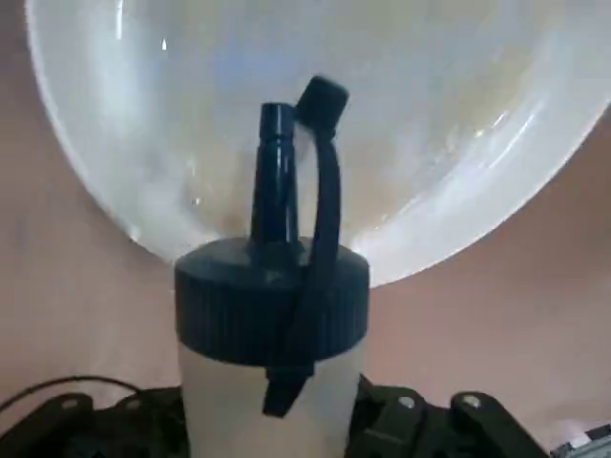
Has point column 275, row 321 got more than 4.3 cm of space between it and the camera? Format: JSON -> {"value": true}
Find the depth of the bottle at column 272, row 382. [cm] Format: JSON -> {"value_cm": 8.2}
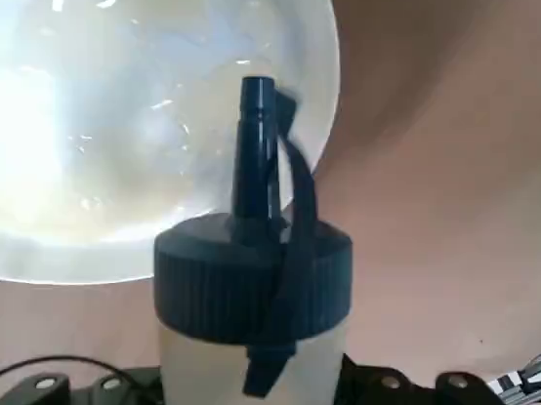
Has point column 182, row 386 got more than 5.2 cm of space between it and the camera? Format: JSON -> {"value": true}
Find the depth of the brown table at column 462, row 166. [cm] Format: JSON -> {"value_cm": 22.1}
